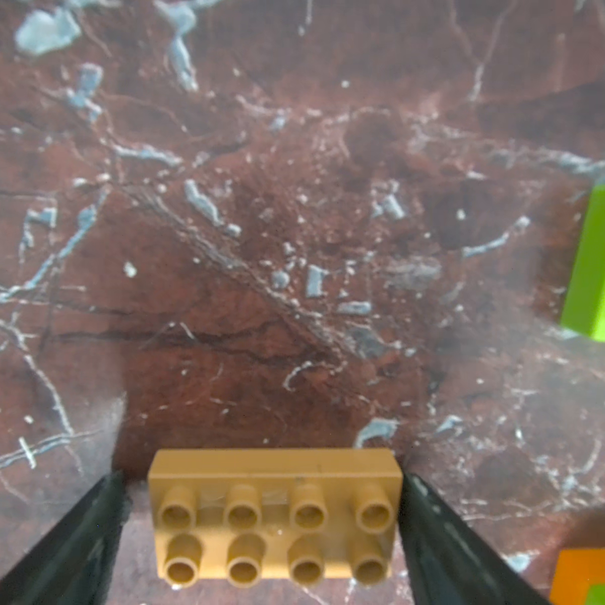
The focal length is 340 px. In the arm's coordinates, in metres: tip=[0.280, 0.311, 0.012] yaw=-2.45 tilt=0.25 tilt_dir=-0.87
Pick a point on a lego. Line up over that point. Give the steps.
Lego: at (254, 513)
Going straight down, the gripper lands at: (260, 491)
Error right in the image ≈ -0.002 m
Error up in the image ≈ 0.003 m
Image right, in the arm's axes = (cos(yaw), sin(yaw)) = (cos(-2.45), sin(-2.45)) = (-0.770, -0.638)
Image up, in the arm's axes = (-sin(yaw), cos(yaw)) = (0.638, -0.770)
Move = error right × image right + error up × image up = -0.002 × (-0.770, -0.638) + 0.003 × (0.638, -0.770) = (0.003, -0.001) m
New position = tip + move = (0.280, 0.311) + (0.003, -0.001) = (0.283, 0.310) m
Distance to move = √(0.003² + (-0.001)²) = 0.003 m
Lined up before moving (within 0.02 m)? 0.003 < 0.02, so yes
